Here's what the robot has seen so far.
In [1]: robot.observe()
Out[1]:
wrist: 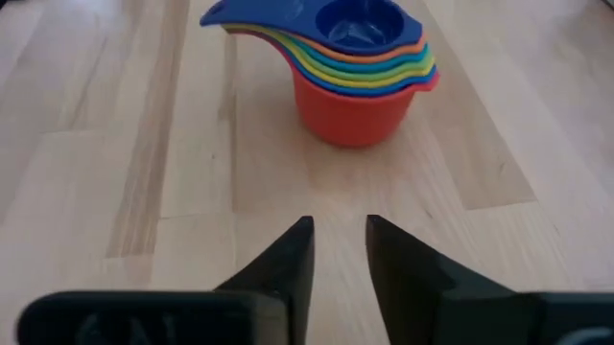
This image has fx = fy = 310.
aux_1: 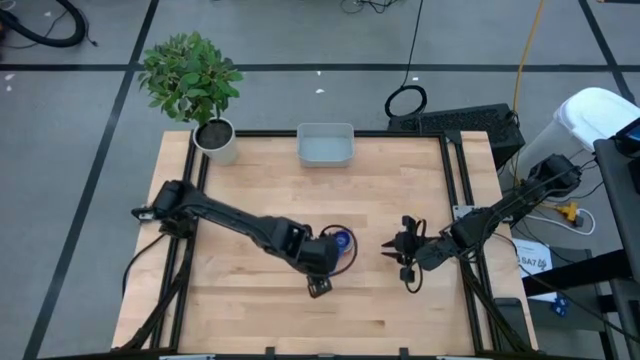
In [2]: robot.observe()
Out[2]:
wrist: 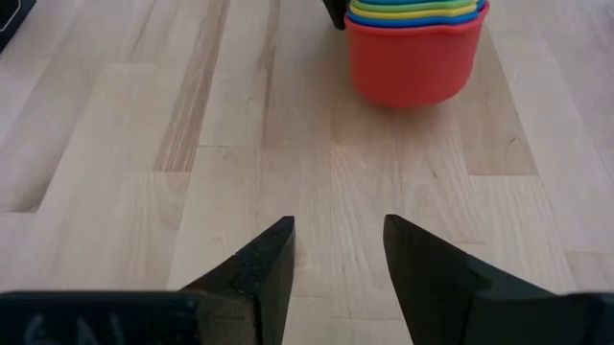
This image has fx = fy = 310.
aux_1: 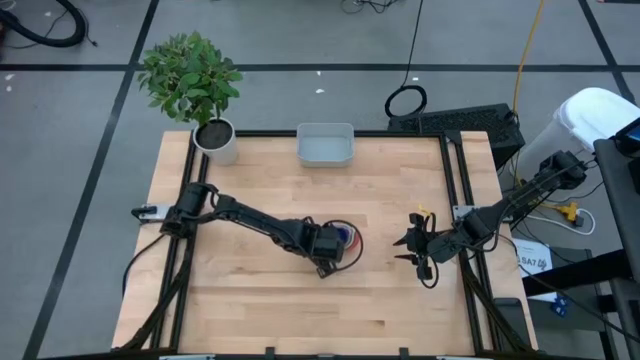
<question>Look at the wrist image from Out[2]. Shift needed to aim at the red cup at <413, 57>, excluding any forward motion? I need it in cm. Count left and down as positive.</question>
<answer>(-5.0, -5.7)</answer>
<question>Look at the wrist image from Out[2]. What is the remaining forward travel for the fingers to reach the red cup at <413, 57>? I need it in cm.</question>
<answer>9.9</answer>
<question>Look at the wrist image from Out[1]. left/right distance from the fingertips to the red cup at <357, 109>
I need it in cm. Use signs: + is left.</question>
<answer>-1.6</answer>
